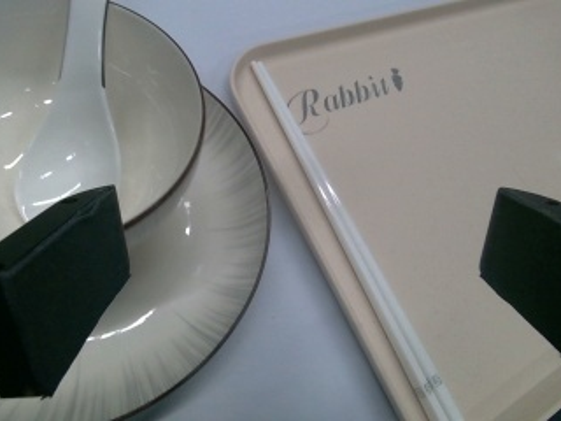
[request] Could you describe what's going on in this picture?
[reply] A pale surface holds a cream plate with a dark rim, topped by a matching bowl with a white spoon in it. Beside them is a beige tray marked "Rabbit" with a pair of white chopsticks lying along its edge. Two dark gripper fingers reach in from the left and right sides.
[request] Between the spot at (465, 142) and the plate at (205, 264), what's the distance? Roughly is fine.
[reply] 0.20 m
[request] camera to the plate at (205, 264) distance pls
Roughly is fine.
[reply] 0.19 m
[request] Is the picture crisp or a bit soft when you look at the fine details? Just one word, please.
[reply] Soft
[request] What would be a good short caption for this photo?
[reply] Tableware and chopsticks between gripper fingers
